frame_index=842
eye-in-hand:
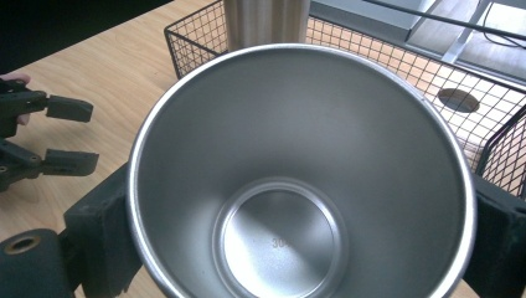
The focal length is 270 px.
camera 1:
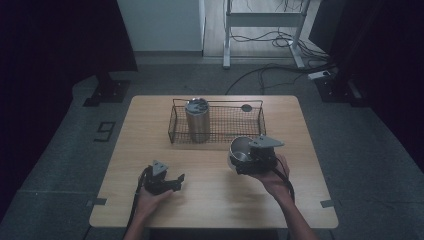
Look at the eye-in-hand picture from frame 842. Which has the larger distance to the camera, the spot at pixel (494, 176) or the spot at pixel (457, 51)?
The spot at pixel (457, 51).
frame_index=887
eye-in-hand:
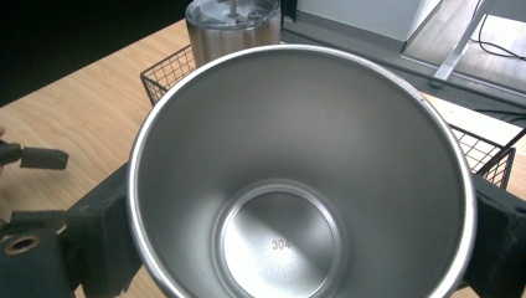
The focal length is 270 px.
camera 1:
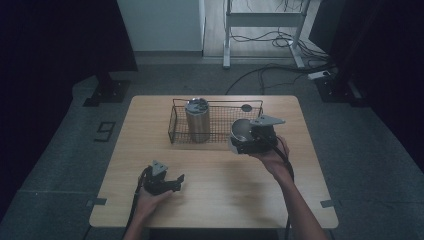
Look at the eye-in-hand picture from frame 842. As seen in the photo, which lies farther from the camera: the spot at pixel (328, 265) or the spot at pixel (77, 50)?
The spot at pixel (77, 50).
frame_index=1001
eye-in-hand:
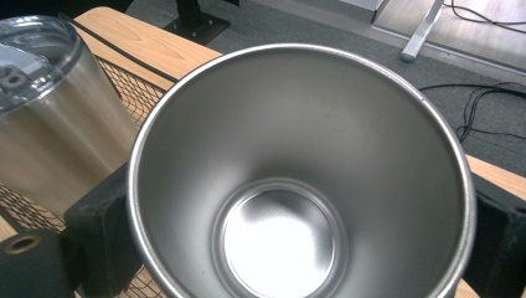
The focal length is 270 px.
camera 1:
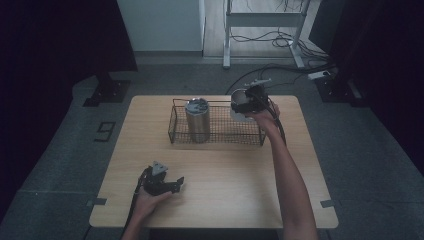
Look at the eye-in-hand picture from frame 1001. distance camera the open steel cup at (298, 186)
~11.2 centimetres.
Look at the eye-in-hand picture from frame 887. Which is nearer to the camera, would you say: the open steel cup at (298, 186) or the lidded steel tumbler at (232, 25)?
The open steel cup.
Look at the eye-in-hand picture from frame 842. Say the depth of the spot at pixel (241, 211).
~10.9 centimetres.
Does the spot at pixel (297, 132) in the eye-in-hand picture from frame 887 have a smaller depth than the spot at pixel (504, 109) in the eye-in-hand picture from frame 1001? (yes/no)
Yes.
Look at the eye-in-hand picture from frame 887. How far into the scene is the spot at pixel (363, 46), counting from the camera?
~173.7 centimetres.
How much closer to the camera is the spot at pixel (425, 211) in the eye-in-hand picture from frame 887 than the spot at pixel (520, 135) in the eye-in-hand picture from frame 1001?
103.8 centimetres.
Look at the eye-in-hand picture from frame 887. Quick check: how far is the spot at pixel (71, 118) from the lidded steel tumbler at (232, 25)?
~32.1 centimetres.
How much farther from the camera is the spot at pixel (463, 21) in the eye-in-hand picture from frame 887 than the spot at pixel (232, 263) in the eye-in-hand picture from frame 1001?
180.7 centimetres.
